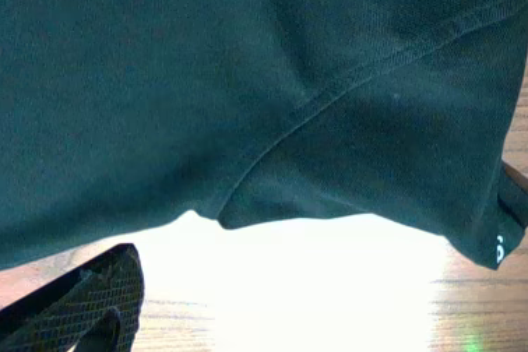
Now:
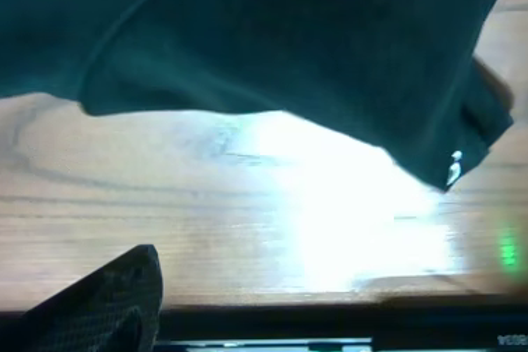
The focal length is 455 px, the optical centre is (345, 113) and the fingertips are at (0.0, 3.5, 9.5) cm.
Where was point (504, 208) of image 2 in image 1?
[477, 318]
